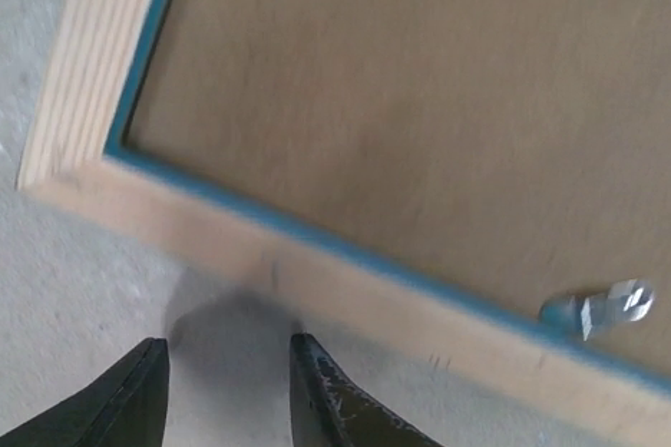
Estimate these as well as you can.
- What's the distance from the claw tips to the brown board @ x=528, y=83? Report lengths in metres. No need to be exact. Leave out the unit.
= 0.09
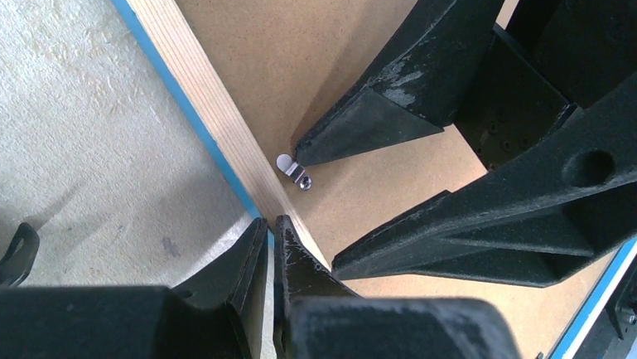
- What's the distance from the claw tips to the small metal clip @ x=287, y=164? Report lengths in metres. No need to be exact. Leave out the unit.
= 0.03
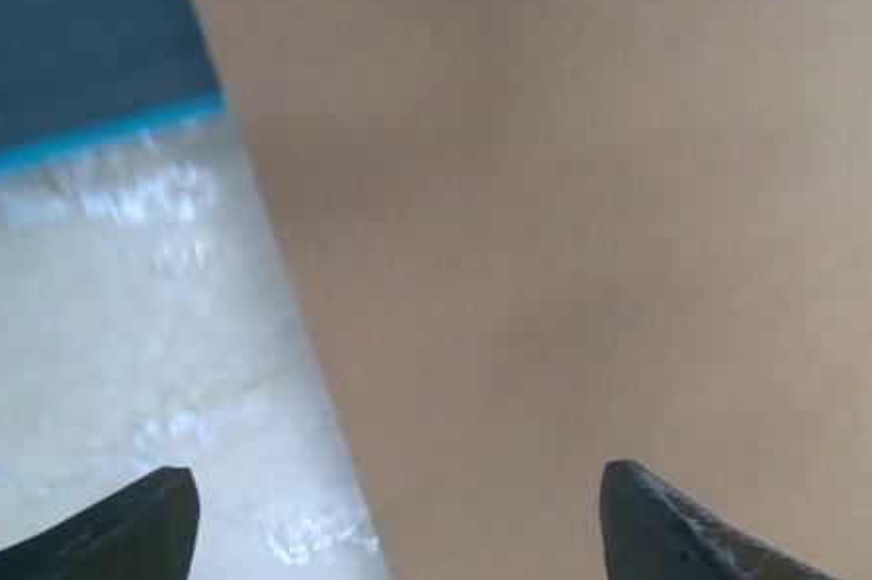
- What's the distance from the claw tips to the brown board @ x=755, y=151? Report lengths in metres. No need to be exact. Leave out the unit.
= 0.24
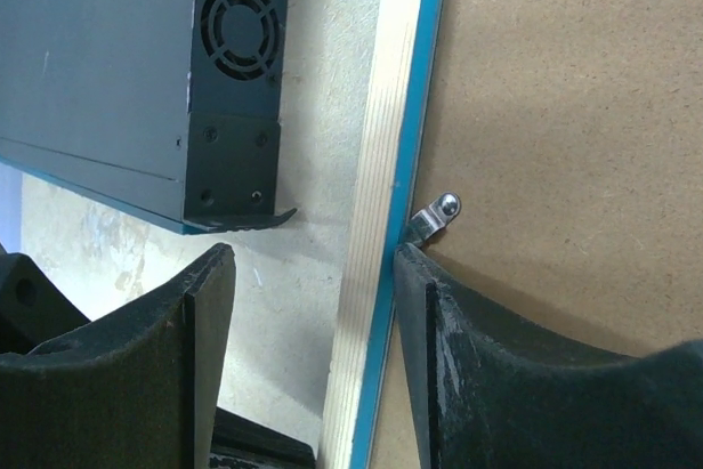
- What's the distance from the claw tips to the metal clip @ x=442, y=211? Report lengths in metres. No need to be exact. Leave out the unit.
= 0.04
